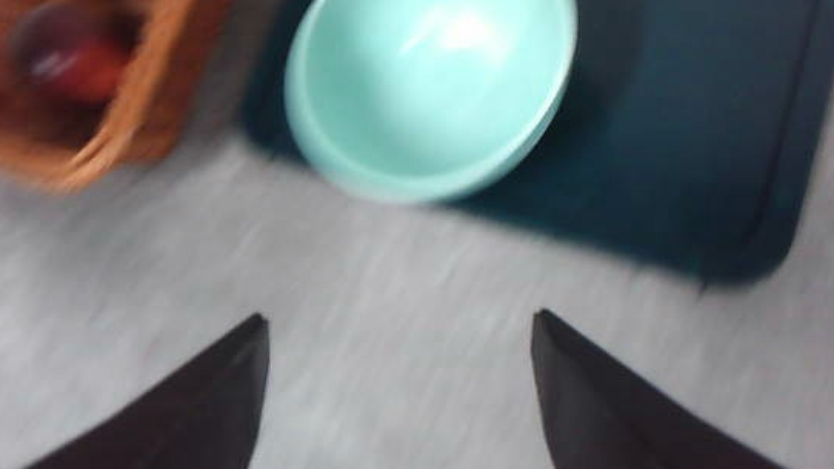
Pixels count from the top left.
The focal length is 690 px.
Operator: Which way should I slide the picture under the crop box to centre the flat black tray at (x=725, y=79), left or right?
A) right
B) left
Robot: B)
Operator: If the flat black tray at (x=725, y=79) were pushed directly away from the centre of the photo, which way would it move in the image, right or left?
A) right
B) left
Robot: A)
